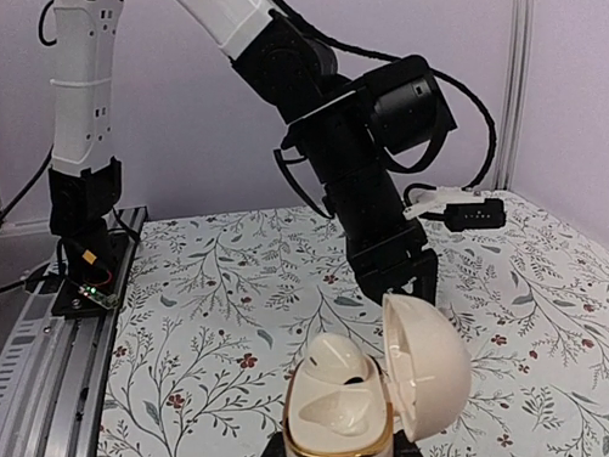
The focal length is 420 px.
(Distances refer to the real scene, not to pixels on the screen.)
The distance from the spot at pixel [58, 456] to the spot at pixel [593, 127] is 33.0 inches.
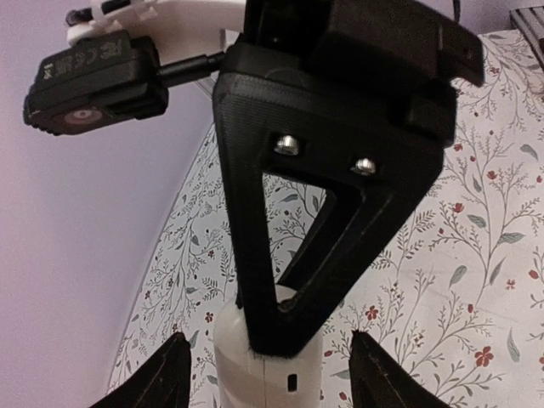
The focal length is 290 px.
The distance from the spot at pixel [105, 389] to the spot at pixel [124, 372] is 4.2 inches.
